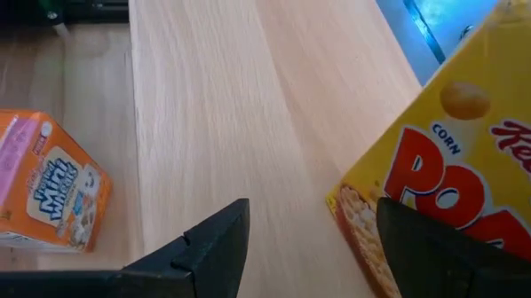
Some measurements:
1. Give the distance from the end effector fingertips to the yellow cereal box at 480,168. [m] Roughly is fine.
0.05 m
